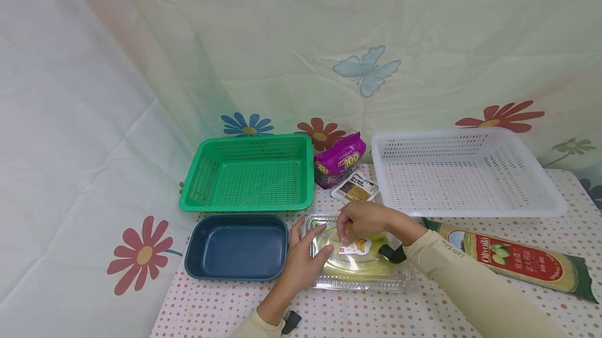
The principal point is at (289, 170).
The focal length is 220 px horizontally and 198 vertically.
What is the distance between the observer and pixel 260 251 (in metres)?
0.575

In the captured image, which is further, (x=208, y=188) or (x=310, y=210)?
(x=208, y=188)

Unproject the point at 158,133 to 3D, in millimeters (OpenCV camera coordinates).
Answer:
(-306, -95, 522)

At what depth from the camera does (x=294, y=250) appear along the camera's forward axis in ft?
1.502

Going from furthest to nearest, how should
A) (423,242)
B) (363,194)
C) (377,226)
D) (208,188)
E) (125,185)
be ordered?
(208,188)
(363,194)
(125,185)
(377,226)
(423,242)

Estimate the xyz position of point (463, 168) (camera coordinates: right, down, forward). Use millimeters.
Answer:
(490, -3, 629)

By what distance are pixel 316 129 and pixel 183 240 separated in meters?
0.501

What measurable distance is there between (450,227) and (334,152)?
13.33 inches

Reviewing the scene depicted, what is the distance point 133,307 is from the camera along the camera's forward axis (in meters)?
0.472

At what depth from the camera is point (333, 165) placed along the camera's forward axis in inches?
21.75

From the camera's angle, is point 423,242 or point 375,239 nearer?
point 423,242

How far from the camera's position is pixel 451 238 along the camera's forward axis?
51.2 cm

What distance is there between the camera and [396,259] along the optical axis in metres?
0.408

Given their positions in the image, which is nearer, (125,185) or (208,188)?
(125,185)

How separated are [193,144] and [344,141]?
1.450 ft

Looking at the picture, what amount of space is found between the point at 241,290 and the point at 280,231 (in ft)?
0.587

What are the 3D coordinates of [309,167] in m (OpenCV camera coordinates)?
(0.053, -0.008, 0.585)

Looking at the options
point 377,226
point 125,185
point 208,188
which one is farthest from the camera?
point 208,188

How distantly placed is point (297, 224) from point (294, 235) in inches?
1.20

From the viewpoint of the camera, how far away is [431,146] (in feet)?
2.075

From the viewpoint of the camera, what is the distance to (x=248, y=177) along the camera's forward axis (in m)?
0.729

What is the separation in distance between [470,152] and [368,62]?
453mm

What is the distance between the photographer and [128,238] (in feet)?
1.502
